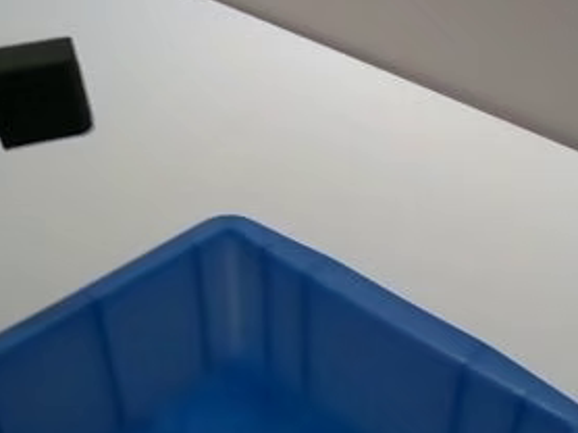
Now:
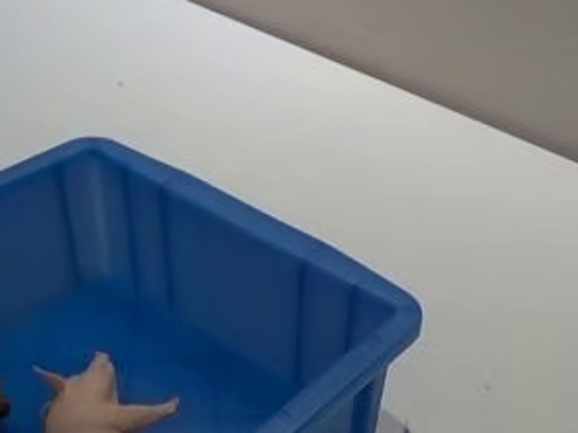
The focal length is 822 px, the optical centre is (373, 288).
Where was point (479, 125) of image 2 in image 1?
out of view
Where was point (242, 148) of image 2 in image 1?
[369, 202]
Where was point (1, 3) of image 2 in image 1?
[118, 45]
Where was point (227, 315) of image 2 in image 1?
[372, 409]
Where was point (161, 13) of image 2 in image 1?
[277, 52]
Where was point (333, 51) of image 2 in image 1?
[458, 89]
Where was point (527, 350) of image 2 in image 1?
out of view
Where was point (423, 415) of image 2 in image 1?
out of view
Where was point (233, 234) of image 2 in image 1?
[384, 330]
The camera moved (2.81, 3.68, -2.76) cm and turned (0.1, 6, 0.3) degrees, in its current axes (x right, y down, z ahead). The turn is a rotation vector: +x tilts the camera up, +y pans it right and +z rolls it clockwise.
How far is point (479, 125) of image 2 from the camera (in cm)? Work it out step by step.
Match in image 1: out of view, so can't triangulate
Depth by eye ≈ 53.9 cm
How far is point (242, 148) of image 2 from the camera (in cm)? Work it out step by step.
Match in image 1: (369, 202)
Lens distortion: small
With the camera's turn undone = (369, 202) rotated by (-0.1, -6, -0.3) degrees = (282, 203)
Disparity in y = 203 − 148 = 55 px
Pixels from centre = 203 − 288 = -85 px
Depth = (focal length × move down − pixels from centre × move ahead) ÷ disparity = (822 × 3.68 − (-85) × (-2.76)) ÷ 55 = (3024.96 − 234.6) ÷ 55 = 2790.36 ÷ 55 = 50.7 cm
